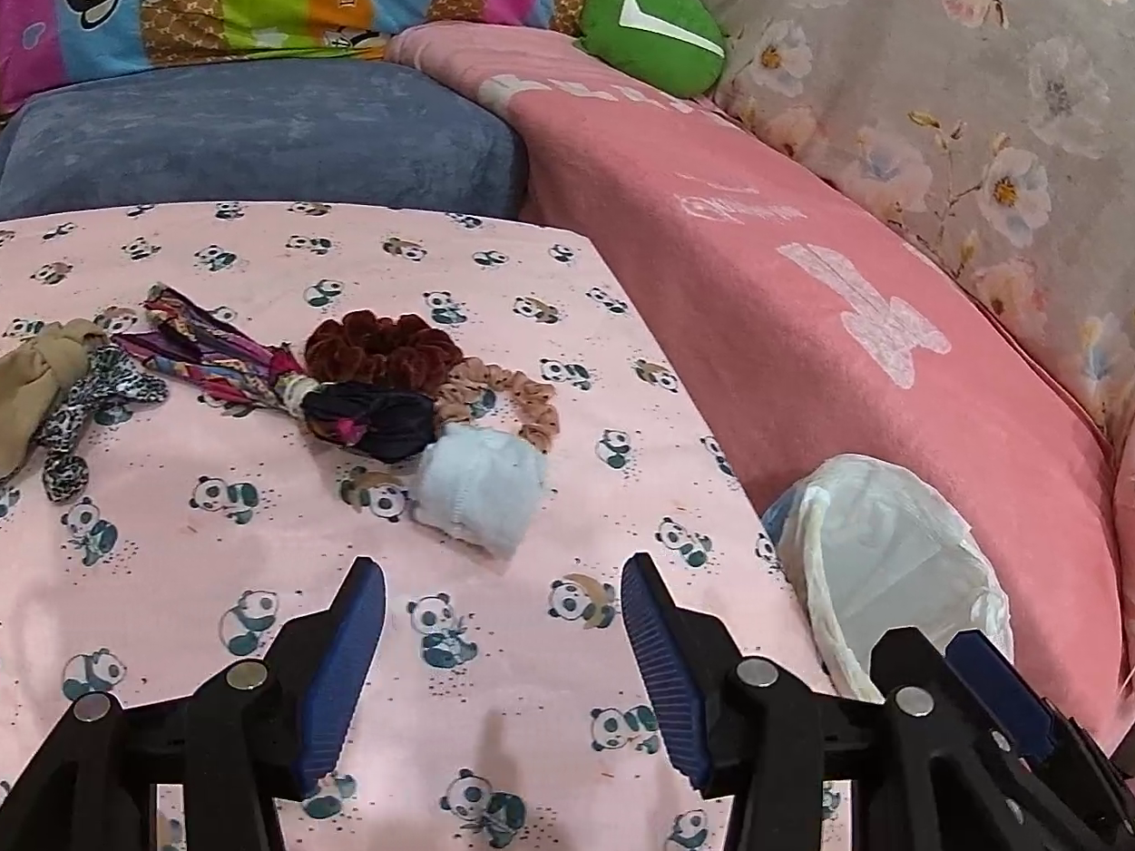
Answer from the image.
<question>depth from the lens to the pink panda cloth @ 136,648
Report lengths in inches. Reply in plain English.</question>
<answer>Roughly 7.4 inches.</answer>
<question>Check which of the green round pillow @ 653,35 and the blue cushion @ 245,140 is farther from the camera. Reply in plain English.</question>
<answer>The green round pillow is deeper.</answer>
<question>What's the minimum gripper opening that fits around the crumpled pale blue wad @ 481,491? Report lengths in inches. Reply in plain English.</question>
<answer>Maybe 2.3 inches.</answer>
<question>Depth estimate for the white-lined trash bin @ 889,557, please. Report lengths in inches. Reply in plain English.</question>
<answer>It's roughly 16.5 inches from the lens.</answer>
